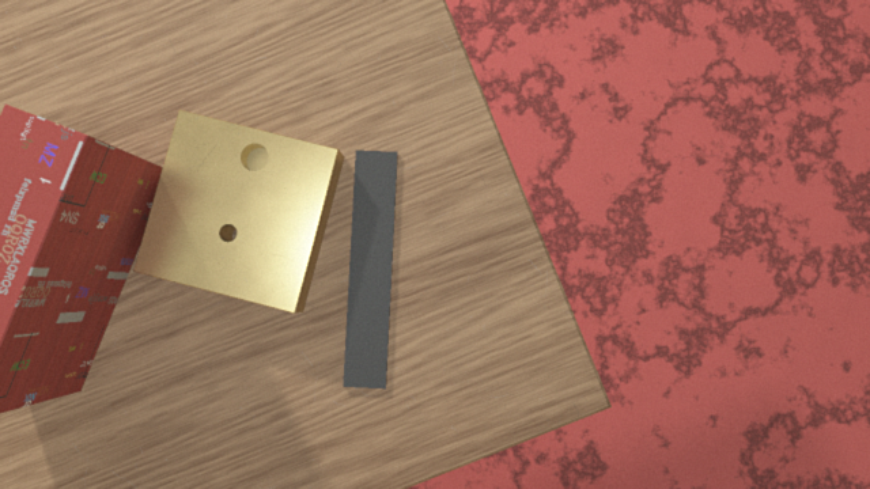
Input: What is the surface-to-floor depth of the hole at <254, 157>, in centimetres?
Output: 1.3
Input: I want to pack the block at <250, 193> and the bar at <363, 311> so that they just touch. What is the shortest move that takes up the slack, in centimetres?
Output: 0.7
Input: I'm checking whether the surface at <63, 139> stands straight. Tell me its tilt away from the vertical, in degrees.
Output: 90
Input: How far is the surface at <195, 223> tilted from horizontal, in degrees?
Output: 0
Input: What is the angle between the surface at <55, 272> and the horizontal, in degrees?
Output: 90
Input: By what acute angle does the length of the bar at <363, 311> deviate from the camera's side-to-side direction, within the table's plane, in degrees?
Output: 87
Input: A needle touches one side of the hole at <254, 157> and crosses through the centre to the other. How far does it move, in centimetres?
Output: 1.7
